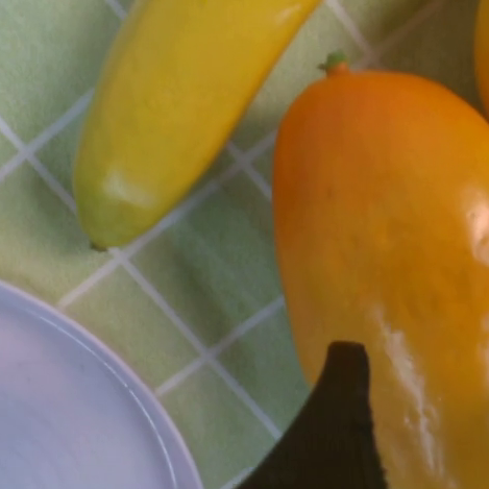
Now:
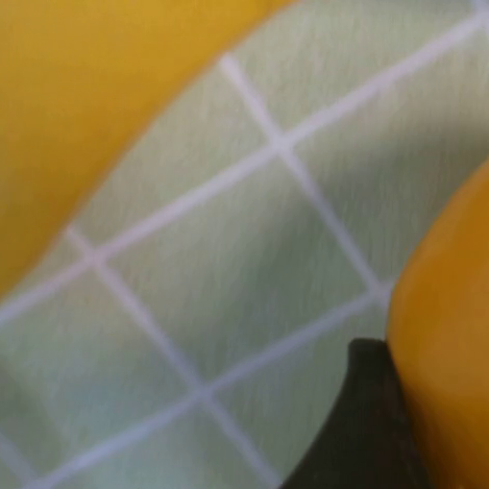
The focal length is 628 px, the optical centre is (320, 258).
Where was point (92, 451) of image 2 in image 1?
[245, 318]
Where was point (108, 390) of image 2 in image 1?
[255, 266]
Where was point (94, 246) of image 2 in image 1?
[240, 151]
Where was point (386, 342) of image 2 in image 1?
on the gripper
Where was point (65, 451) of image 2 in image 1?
[224, 320]
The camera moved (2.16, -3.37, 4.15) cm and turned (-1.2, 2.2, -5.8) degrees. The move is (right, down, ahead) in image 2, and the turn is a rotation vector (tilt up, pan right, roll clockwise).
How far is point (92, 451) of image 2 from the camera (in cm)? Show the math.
In image 1: (245, 318)
Lens distortion: small
Corrected for the turn = (245, 318) rotated by (1.2, -2.2, 5.8) degrees = (216, 296)
Disparity in y = 296 − 451 = -155 px
Pixels from centre = 296 − 258 = 38 px
Depth = (focal length × move down − pixels from centre × move ahead) / disparity = (628 × (-3.37) − 38 × 4.15) / (-155) = (-2116.36 − 157.7) / (-155) = -2274.06 / (-155) = 14.7 cm
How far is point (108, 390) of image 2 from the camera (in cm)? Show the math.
In image 1: (255, 266)
Lens distortion: small
Corrected for the turn = (255, 266) rotated by (1.2, -2.2, 5.8) degrees = (231, 245)
Disparity in y = 245 − 390 = -145 px
Pixels from centre = 245 − 258 = -13 px
Depth = (focal length × move down − pixels from centre × move ahead) / disparity = (628 × (-3.37) − (-13) × 4.15) / (-145) = (-2116.36 − (-53.95)) / (-145) = -2062.41 / (-145) = 14.2 cm
